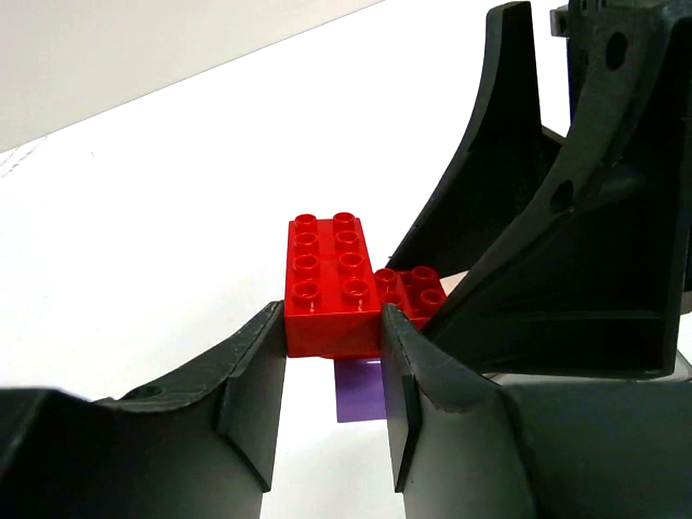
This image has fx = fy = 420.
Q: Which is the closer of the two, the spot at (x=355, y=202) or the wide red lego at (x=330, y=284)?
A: the wide red lego at (x=330, y=284)
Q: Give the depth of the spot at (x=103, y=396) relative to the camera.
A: 15.2 inches
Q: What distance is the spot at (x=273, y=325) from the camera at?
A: 4.8 inches
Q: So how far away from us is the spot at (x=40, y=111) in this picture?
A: 20.0 inches
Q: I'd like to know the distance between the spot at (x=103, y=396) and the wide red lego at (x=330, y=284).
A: 13.5 inches
